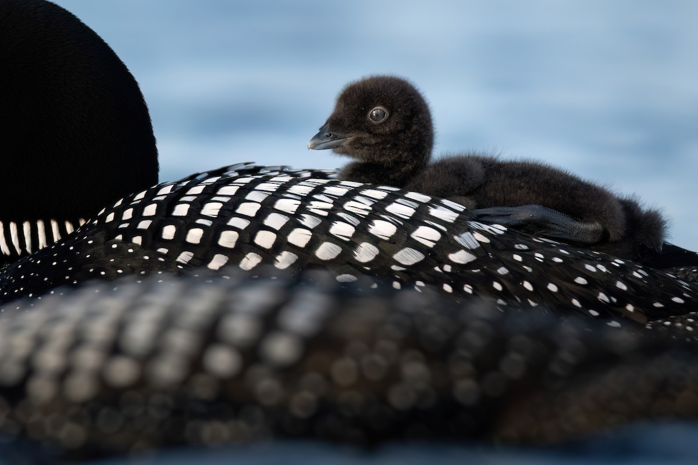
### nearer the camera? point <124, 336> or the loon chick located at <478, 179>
Point <124, 336> is the nearer one.

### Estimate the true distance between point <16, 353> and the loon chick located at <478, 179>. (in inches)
Best guess: 9 in.

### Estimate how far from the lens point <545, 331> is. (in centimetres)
Estimated at 27 cm.

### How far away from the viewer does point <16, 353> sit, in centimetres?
I'd say 28 cm.

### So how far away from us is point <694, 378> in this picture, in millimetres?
Approximately 271 mm.

